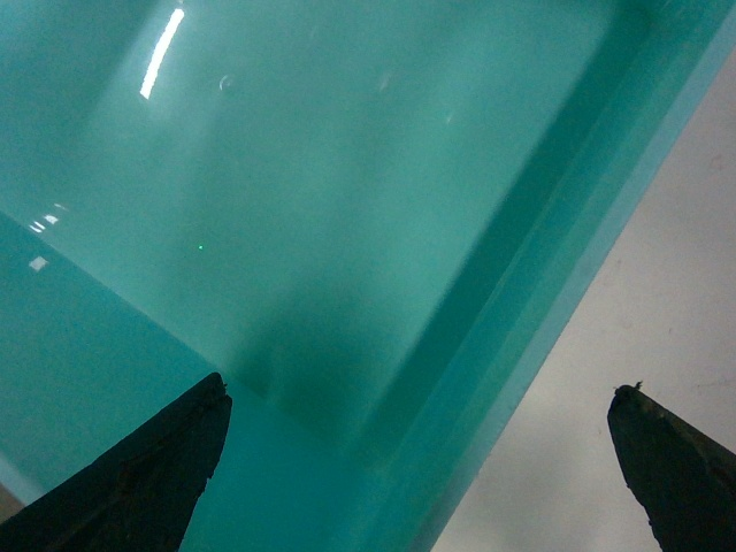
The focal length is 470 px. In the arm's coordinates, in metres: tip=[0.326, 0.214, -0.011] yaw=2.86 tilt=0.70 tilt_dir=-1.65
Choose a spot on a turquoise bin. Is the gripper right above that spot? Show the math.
Turquoise bin: pixel (349, 206)
Spot straight below the gripper: (436, 378)
Error right in the picture ≈ -0.035 m
Error up in the picture ≈ 0.069 m
Picture right, in the arm's axes = (cos(yaw), sin(yaw)) = (cos(2.86), sin(2.86)) = (-0.961, 0.278)
Picture up, in the arm's axes = (-sin(yaw), cos(yaw)) = (-0.278, -0.961)
Move = error right × picture right + error up × picture up = -0.035 × (-0.961, 0.278) + 0.069 × (-0.278, -0.961) = (0.014, -0.076) m
Goal = tip + move = (0.326, 0.214) + (0.014, -0.076) = (0.340, 0.138) m
Distance to move = √(0.014² + (-0.076)²) = 0.077 m
Lined up (within 0.02 m)? 0.077 ≥ 0.02, so no
